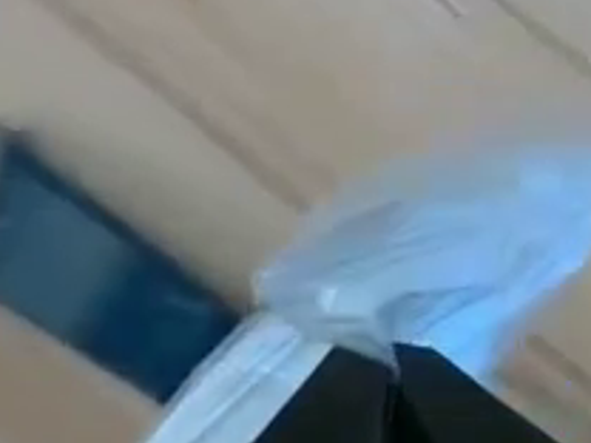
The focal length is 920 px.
What depth does the camera see the spot at pixel (251, 222) at?
Answer:
23.8 centimetres.
Give an estimate of the distance between the spot at pixel (402, 55) and the spot at pixel (251, 222).
Answer:
5.7 centimetres.
Calculate the distance from the spot at pixel (200, 217) to the spot at pixel (365, 146).
Answer:
4.7 centimetres.
I want to know how far the spot at pixel (35, 197) is from the camera.
Answer:
23.7 centimetres.
Distance between the spot at pixel (311, 9) and the spot at pixel (385, 75) please
Answer:
2.4 centimetres.
